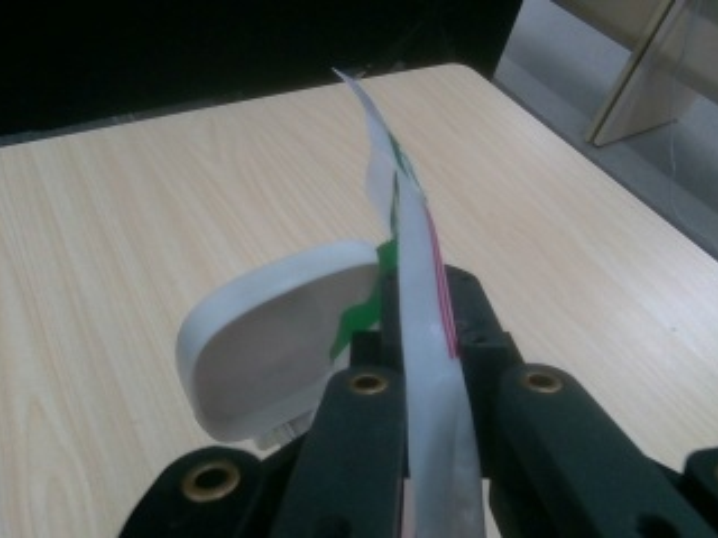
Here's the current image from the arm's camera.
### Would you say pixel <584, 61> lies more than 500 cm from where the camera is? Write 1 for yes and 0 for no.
0

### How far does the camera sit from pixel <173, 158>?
42.7 cm

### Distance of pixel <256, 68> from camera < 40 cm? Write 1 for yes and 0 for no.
0

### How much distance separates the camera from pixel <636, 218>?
46.6 cm

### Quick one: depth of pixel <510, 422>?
6.4 cm

